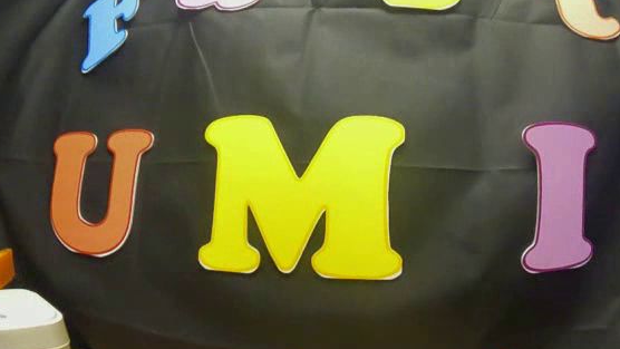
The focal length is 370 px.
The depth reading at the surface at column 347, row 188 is 59 cm.
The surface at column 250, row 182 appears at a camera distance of 63 cm.
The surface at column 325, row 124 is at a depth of 63 cm.
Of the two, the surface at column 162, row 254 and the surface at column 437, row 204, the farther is the surface at column 162, row 254.
